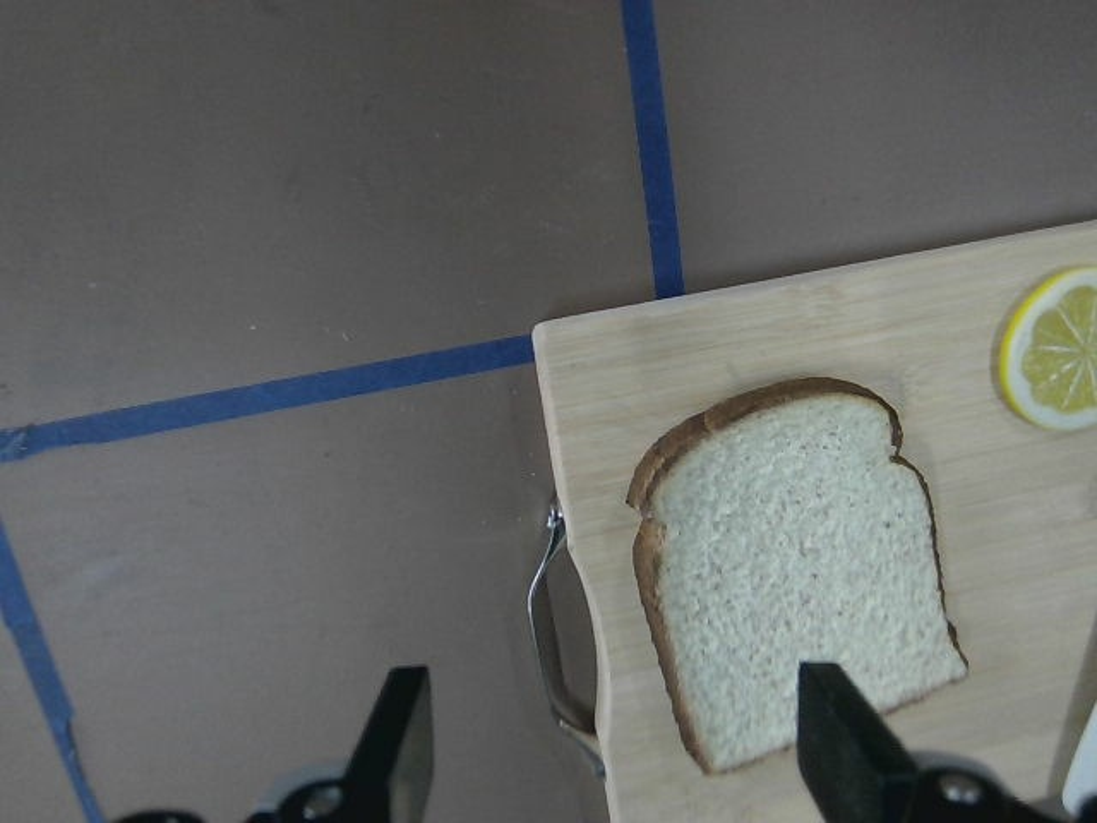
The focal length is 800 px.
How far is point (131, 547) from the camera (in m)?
0.27
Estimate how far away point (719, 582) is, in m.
0.27
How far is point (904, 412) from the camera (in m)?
0.28
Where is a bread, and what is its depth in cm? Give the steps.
Pixel: (785, 549)
Edges: (645, 607), (934, 525)
Size in pixels = sqrt((934 - 645)^2 + (607 - 525)^2) = 300 px
Physical size ≈ 10.6 cm
Depth = focal length * physical size / size in pixels = 800 * 10.6 / 300 = 28.3 cm
